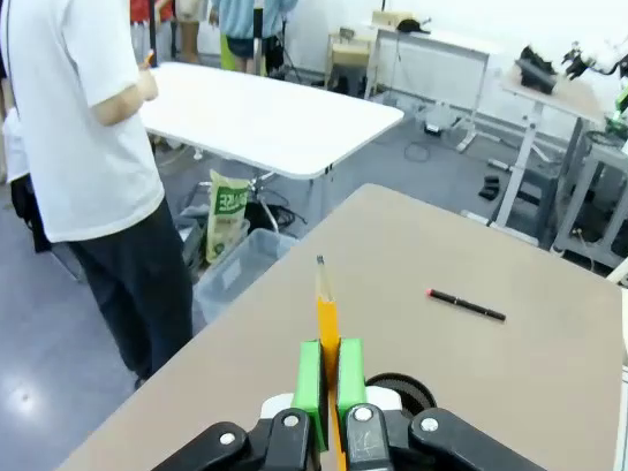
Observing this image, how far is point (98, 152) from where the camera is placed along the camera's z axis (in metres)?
0.776

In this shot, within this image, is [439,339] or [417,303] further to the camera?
[417,303]

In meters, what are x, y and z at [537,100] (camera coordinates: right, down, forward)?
(1.136, -0.705, 1.859)

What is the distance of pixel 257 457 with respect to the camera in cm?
9.6

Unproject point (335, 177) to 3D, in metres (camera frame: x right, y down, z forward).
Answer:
(0.147, -0.392, 2.827)

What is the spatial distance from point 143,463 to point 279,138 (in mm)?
859

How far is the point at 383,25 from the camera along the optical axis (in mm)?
3095

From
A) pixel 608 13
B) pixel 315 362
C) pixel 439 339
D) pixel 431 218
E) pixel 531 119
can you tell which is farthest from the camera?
pixel 608 13

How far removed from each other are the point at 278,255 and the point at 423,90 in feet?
9.184

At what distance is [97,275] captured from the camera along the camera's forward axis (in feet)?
3.643

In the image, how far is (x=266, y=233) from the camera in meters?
1.993

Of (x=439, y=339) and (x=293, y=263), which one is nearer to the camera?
(x=439, y=339)

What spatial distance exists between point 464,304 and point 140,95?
0.695 metres

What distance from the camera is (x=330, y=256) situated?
0.709 m

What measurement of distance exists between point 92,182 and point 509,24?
142.87 inches

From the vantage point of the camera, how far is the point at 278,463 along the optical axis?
0.289 feet

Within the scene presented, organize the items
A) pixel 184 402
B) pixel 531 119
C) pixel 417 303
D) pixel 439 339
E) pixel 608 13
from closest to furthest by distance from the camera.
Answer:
pixel 184 402 < pixel 439 339 < pixel 417 303 < pixel 531 119 < pixel 608 13

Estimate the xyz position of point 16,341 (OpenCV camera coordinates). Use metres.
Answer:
(-1.391, 0.473, 1.557)

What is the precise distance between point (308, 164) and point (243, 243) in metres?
1.054

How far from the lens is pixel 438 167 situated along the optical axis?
307.9cm

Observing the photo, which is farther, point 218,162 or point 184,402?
point 218,162

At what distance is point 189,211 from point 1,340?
47.46 inches

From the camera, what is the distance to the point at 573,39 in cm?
285.9
